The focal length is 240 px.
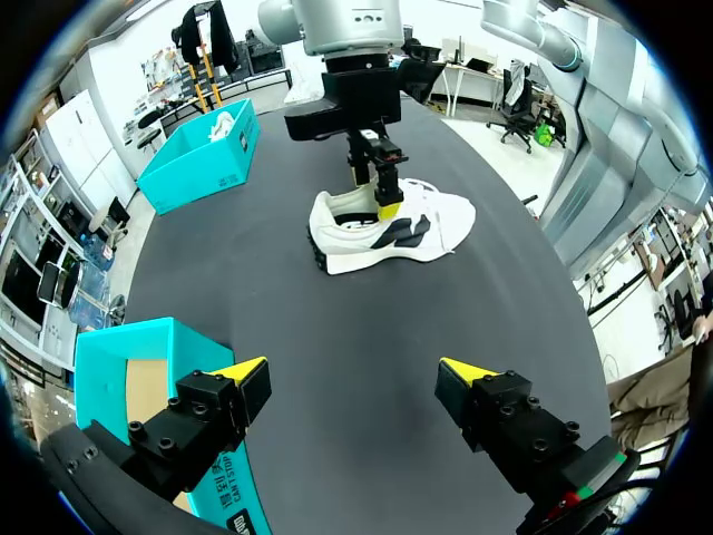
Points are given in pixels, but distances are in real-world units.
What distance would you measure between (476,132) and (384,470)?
121.80 inches

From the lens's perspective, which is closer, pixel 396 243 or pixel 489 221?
pixel 396 243

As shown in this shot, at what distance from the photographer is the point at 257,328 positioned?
1.074 ft

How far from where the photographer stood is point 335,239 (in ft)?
1.079

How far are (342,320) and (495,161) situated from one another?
2.375 meters

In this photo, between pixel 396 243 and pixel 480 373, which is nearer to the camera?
pixel 480 373

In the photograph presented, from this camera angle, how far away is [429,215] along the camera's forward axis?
13.30 inches

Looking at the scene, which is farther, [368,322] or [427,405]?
[368,322]

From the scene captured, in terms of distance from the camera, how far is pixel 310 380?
0.288m

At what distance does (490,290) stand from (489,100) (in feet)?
13.940

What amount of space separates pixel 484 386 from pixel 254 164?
682 millimetres

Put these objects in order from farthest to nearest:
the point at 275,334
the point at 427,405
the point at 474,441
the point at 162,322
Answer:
1. the point at 275,334
2. the point at 427,405
3. the point at 162,322
4. the point at 474,441

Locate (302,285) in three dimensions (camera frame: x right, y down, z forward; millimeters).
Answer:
(-82, 20, 363)

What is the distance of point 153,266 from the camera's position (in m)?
0.398

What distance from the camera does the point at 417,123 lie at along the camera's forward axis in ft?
2.182

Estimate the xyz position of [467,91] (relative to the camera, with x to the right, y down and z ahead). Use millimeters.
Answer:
(1765, -2836, 2547)

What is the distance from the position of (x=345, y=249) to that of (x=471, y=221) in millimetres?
222

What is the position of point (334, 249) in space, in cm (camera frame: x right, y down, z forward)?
(-2.9, -3.5, 34.2)

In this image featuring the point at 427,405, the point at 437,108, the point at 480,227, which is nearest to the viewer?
the point at 427,405

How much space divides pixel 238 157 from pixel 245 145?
86 millimetres

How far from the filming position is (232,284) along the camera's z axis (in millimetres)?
367

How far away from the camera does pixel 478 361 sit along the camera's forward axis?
28.8cm

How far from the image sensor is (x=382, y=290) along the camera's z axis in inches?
13.90
